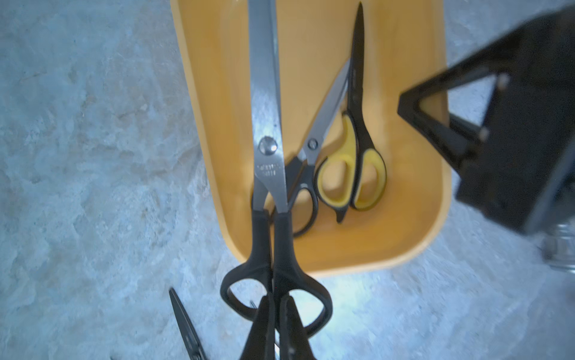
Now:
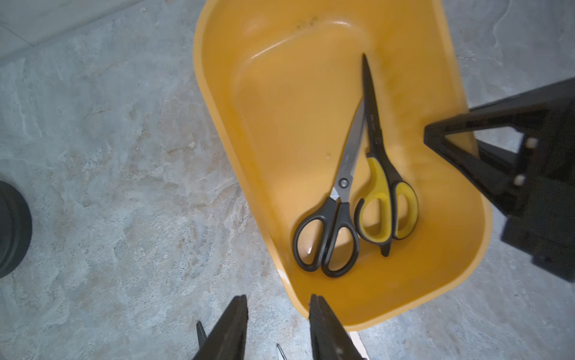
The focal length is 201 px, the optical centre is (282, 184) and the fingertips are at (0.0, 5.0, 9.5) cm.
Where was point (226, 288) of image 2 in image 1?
[196, 254]
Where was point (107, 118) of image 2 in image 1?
[43, 82]
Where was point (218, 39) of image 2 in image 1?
out of view
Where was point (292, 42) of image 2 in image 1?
out of view
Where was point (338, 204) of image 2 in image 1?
[304, 166]
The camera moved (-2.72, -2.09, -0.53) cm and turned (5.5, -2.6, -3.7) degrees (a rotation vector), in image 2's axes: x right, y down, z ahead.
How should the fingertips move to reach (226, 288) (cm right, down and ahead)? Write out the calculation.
Same point in image 1: (196, 254)
Lens distortion: small
Corrected for the turn = (196, 254) rotated by (-5.5, 2.6, 3.7) degrees = (199, 269)
Shift in x = 199 - 226 = -27 px
Pixels from centre = 199 - 282 = -83 px
Depth = (focal length * move right - pixels from centre * move ahead) / shift = (201 * (-2.72) - (-83) * (-0.53)) / (-27) = (-546.72 - 43.99) / (-27) = -590.71 / (-27) = 21.9 cm
Right of the camera: about -6.1 cm
Down from the camera: about 10.6 cm
From the fingertips = (right, down, depth) - fingertips = (-6.1, 10.6, 21.9) - (0.0, 5.0, 9.5) = (-6.1, 5.6, 12.4) cm
Would the fingertips close on that exact spot? no
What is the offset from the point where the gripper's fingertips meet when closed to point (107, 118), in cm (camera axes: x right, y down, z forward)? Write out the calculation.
Same point in image 1: (43, 82)
Lens distortion: small
Corrected for the turn = (43, 82) rotated by (-5.5, 2.6, 3.7) degrees = (79, 96)
Shift in x = 79 - 107 = -28 px
Pixels from centre = 79 - 282 = -203 px
Depth = (focal length * move right - pixels from centre * move ahead) / shift = (201 * (-2.72) - (-203) * (-0.53)) / (-28) = (-546.72 - 107.59) / (-28) = -654.31 / (-28) = 23.4 cm
Right of the camera: about -20.4 cm
Down from the camera: about -7.2 cm
From the fingertips = (right, down, depth) - fingertips = (-20.4, -7.2, 23.4) - (0.0, 5.0, 9.5) = (-20.4, -12.2, 13.9) cm
Would the fingertips close on that exact spot? no
